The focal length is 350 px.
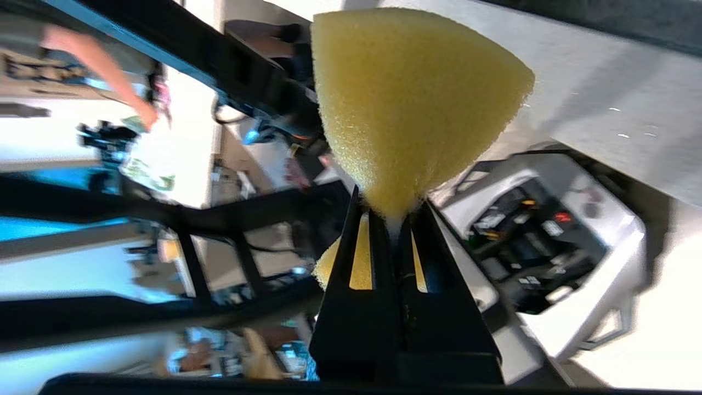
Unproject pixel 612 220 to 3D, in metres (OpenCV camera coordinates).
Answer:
(0.608, 0.052, 0.818)

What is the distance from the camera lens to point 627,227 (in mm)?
795

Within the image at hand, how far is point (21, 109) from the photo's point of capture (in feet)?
8.10

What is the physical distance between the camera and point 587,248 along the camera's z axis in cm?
87.5

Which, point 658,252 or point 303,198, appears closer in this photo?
point 303,198

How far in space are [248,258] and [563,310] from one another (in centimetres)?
95.2

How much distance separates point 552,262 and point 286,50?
1837mm

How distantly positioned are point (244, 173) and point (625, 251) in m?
2.68

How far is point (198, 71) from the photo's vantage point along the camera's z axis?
0.44 m

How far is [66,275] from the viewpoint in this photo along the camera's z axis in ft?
9.42

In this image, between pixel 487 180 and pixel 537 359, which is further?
pixel 487 180

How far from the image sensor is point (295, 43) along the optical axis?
7.114ft

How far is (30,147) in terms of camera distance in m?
2.47

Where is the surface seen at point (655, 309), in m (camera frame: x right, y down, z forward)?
(0.864, 0.315, 0.998)

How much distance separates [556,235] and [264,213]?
2.931 ft

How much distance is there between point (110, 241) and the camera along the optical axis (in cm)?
308.3

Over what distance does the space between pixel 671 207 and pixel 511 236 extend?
0.41m

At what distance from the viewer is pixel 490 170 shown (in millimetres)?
1079

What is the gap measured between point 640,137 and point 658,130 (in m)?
0.01

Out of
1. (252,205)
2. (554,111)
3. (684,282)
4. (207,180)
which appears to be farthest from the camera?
(207,180)

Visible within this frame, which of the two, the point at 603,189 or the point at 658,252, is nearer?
the point at 603,189

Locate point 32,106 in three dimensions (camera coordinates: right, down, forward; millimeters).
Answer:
(-2255, -648, 2501)

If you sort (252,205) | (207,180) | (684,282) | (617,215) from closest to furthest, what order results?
(252,205) < (617,215) < (684,282) < (207,180)
